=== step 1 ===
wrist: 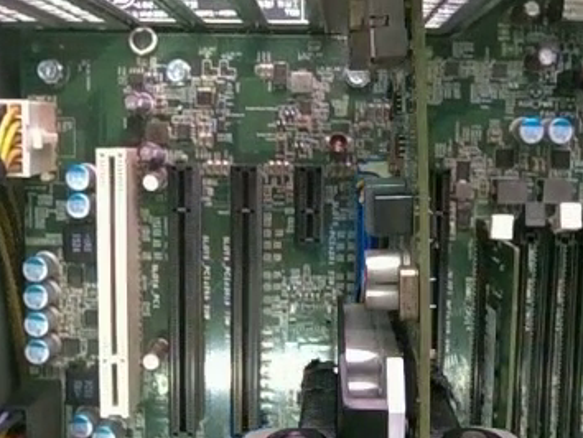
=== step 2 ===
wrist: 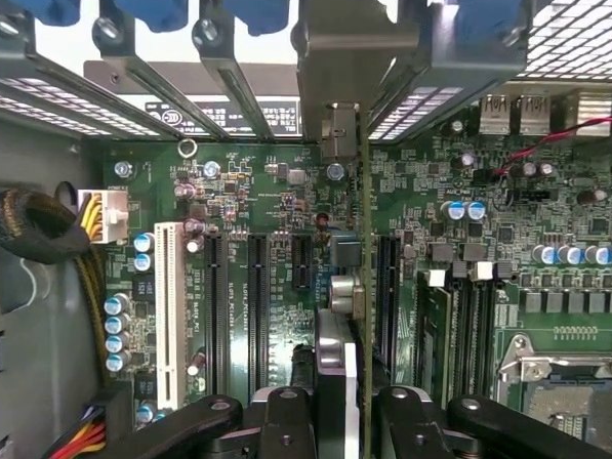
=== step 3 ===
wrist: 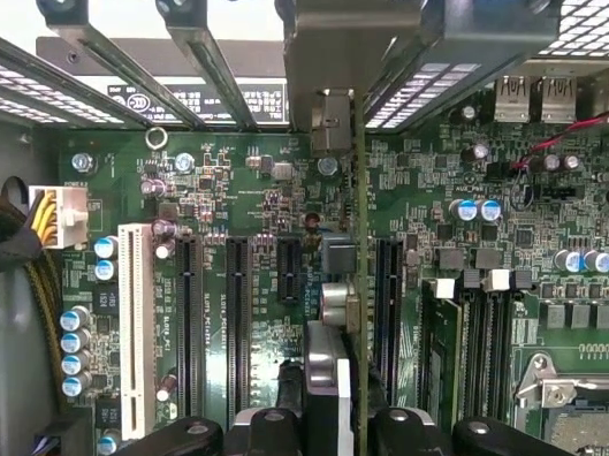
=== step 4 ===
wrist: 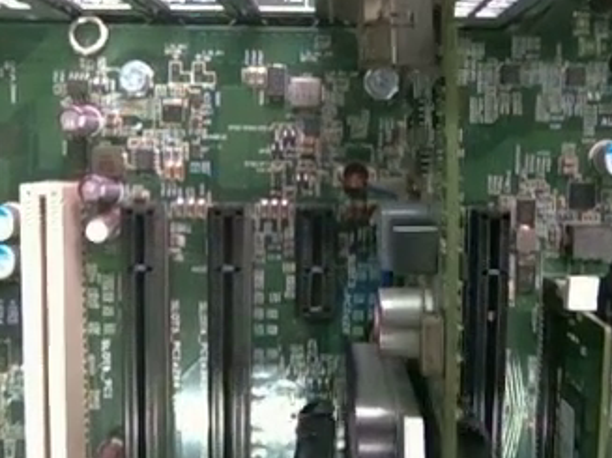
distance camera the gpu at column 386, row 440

11.4 centimetres

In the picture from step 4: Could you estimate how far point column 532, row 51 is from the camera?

17.2 centimetres

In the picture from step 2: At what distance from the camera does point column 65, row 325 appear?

17.5 centimetres

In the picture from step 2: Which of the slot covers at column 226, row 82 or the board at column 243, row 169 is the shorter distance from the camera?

the slot covers

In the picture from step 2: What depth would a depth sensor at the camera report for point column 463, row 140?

18.9 centimetres

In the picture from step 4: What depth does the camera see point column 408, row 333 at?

13.1 centimetres

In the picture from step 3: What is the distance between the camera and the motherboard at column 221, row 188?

18.6 centimetres

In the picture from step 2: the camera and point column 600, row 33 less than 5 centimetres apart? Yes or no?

no

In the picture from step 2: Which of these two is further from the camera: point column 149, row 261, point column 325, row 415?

point column 149, row 261

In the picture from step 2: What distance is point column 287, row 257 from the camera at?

19.3 centimetres

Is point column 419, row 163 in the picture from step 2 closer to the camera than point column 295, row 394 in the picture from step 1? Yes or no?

yes

